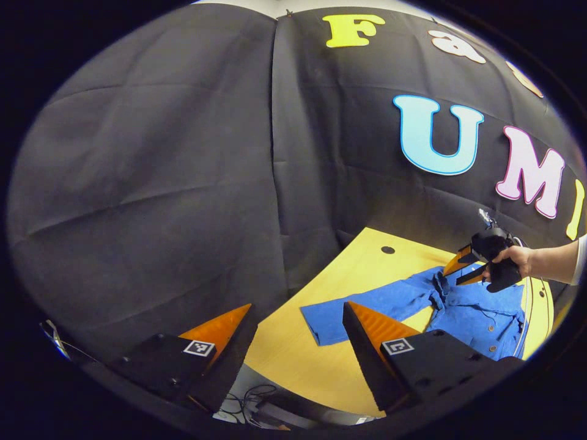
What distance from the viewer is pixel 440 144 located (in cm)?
45.4

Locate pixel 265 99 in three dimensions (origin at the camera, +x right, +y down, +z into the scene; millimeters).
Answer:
(-105, -505, 587)

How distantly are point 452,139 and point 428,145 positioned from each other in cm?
9.7

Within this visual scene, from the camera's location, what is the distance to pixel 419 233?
2.081 ft

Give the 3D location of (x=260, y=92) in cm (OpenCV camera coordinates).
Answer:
(-12.2, -52.9, 56.5)

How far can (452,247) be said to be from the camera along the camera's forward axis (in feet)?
1.859

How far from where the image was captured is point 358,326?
3.91 inches

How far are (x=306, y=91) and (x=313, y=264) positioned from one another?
0.897 meters

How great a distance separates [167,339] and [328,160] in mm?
767

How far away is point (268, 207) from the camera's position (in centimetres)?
73.1

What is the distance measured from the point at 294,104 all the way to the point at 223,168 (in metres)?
0.398

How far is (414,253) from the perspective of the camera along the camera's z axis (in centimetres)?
59.2

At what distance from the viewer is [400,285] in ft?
1.473

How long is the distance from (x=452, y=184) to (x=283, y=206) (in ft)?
2.122

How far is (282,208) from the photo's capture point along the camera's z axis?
780 millimetres

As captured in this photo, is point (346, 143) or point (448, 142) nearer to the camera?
point (448, 142)

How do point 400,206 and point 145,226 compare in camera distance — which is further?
point 400,206

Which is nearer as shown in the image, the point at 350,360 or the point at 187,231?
the point at 350,360

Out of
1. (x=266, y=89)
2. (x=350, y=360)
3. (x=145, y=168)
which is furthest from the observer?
(x=266, y=89)

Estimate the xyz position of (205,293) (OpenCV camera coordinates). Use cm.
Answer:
(-32.3, 29.9, 61.3)

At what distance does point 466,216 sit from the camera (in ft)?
1.612

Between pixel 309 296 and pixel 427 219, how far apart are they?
0.524 meters

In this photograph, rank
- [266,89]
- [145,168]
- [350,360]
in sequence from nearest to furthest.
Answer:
[350,360], [145,168], [266,89]
